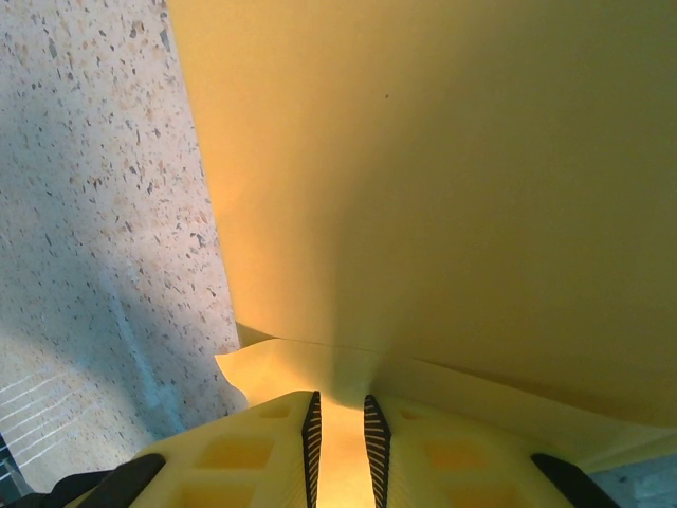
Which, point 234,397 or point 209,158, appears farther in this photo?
point 234,397

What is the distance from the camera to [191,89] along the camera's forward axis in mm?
91

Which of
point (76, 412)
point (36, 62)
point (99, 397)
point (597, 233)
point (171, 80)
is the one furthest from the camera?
point (76, 412)

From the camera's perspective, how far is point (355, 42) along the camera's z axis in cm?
6.6

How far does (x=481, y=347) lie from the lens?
0.071 meters

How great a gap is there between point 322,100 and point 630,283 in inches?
2.18

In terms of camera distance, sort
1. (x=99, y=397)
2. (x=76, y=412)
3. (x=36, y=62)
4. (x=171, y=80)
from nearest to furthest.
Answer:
(x=171, y=80), (x=36, y=62), (x=99, y=397), (x=76, y=412)

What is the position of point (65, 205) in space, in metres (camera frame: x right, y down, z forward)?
(-0.102, -0.019, 0.152)

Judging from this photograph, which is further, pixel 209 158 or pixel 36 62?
pixel 36 62

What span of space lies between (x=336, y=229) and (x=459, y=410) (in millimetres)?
42

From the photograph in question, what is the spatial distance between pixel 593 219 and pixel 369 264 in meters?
0.038

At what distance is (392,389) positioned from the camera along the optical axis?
87 mm

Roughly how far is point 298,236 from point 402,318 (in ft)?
0.090

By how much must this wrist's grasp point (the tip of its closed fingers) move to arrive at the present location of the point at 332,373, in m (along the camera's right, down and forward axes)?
(-0.003, -0.008, 0.003)

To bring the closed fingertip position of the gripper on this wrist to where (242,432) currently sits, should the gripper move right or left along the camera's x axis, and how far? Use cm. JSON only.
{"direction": "left", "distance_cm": 1.8}

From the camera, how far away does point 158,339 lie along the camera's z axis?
145 millimetres

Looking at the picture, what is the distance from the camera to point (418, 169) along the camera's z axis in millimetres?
67

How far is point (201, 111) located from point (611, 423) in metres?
0.097

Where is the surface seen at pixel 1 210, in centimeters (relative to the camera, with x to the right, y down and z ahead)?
(-16.2, -2.3, 19.6)

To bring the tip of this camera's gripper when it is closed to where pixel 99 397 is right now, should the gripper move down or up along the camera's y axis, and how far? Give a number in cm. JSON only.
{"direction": "down", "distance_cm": 3.6}

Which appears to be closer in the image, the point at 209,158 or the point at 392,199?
the point at 392,199

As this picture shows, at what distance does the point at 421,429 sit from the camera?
0.070 meters

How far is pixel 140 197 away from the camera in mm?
119

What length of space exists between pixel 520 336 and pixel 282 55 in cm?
6.3

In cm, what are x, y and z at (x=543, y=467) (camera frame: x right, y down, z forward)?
(2.9, 3.0, 5.8)

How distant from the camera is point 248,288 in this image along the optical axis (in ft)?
0.341

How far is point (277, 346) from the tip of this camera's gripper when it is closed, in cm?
2.4
